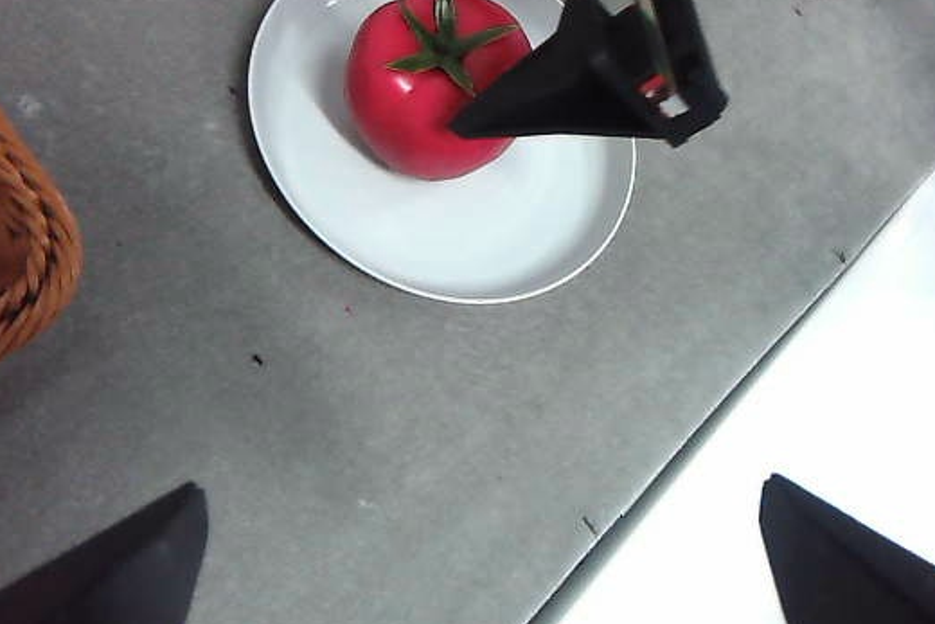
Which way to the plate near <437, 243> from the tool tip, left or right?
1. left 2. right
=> 1. left
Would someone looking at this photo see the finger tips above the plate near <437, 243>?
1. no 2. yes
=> 1. no
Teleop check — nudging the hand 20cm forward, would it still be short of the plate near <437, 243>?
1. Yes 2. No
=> 1. Yes
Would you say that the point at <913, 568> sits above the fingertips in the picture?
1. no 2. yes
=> 1. no
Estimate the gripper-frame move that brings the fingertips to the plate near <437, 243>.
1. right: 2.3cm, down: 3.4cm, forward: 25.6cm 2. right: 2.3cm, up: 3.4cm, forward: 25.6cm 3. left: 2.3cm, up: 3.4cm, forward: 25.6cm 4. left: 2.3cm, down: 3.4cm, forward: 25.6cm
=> 4. left: 2.3cm, down: 3.4cm, forward: 25.6cm
